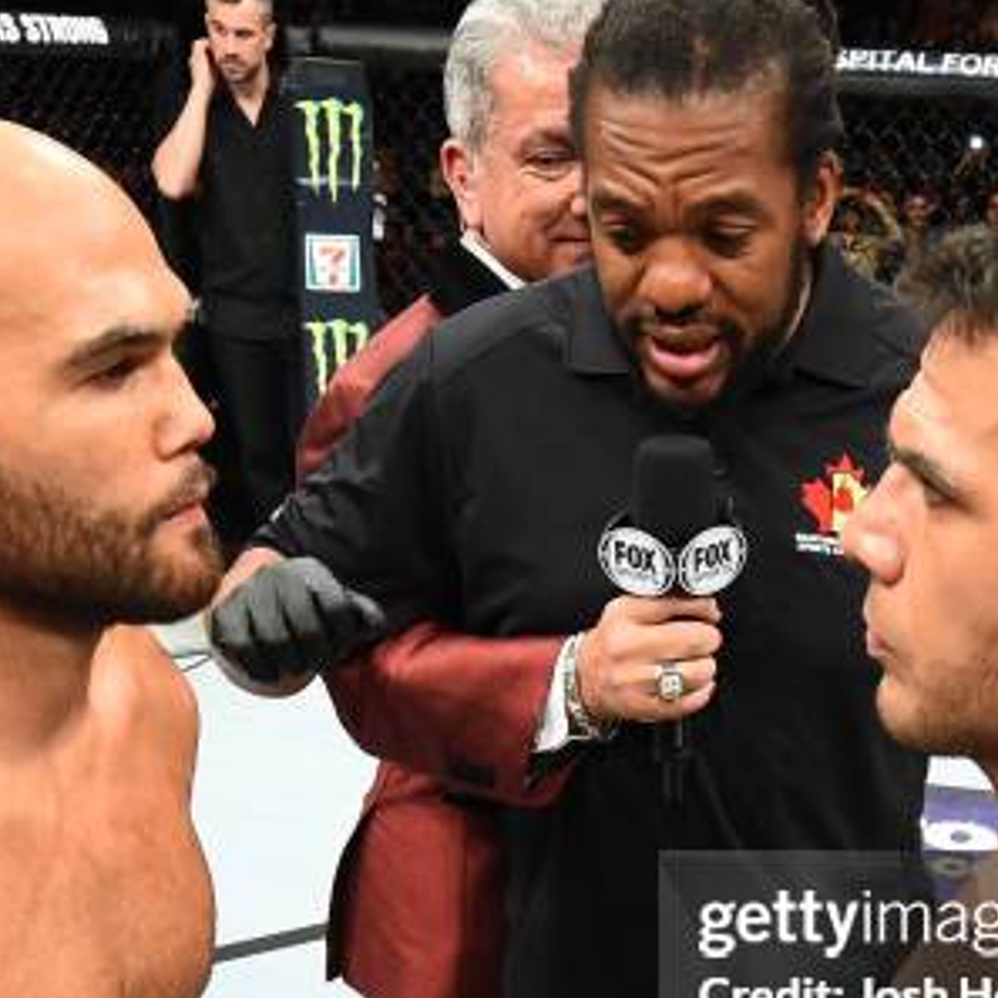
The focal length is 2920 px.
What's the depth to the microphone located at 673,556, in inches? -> Close to 81.8 in.
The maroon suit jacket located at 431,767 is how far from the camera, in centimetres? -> 222.6 cm from the camera.
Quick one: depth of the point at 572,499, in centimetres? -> About 217.4 cm.
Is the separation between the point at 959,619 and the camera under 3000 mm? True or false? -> true
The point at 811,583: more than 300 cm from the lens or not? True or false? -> false
